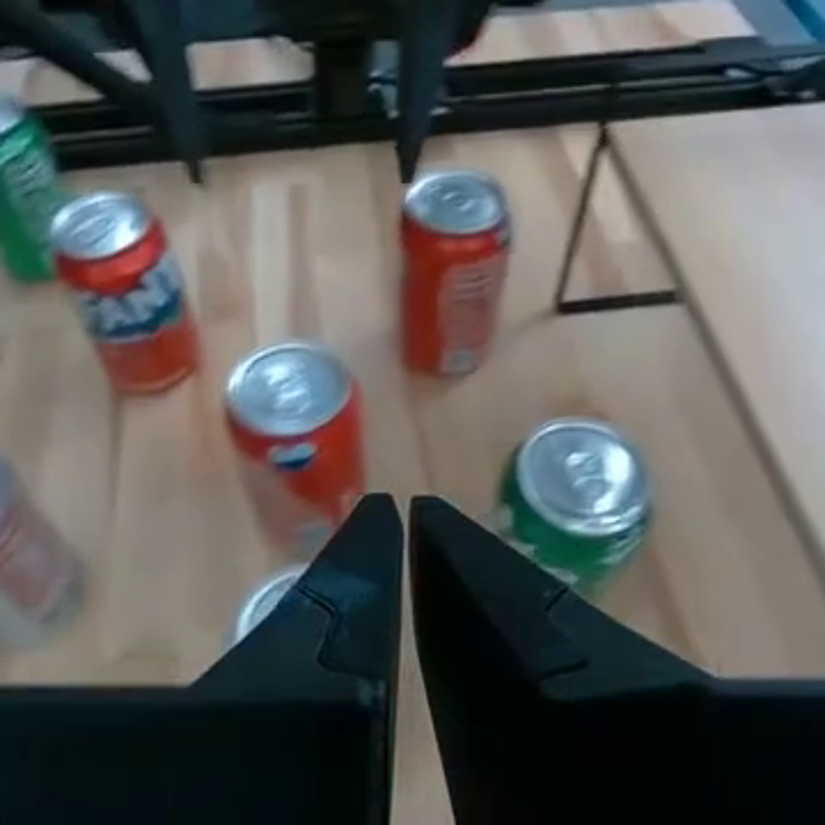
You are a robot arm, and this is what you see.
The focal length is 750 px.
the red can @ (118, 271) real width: 2.3 inches.
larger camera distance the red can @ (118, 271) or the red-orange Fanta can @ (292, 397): The red can.
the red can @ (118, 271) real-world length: 4.9 inches.
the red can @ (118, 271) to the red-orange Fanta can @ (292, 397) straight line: 5.5 inches.
